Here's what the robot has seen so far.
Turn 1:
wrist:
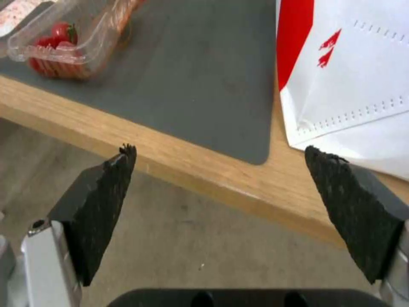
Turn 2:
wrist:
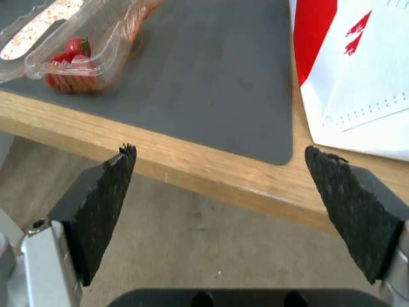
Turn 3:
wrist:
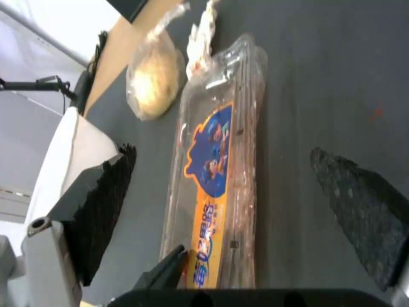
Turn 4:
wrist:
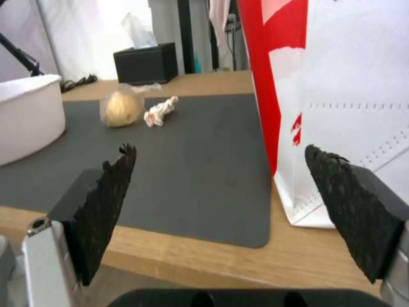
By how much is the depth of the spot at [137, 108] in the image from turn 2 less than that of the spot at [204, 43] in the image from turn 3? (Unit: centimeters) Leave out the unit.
3.6
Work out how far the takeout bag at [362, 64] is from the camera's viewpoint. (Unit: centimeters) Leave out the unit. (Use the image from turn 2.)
15.3
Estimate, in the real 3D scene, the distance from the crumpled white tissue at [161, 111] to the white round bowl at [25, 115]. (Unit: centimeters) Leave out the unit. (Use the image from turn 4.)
24.5
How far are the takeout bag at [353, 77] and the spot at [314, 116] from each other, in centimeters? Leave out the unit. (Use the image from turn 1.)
3.8
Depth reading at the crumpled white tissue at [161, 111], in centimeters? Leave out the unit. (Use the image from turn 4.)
44.0
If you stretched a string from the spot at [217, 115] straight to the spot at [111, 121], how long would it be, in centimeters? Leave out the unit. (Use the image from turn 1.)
10.7
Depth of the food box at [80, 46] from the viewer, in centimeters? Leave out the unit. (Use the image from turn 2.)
21.9
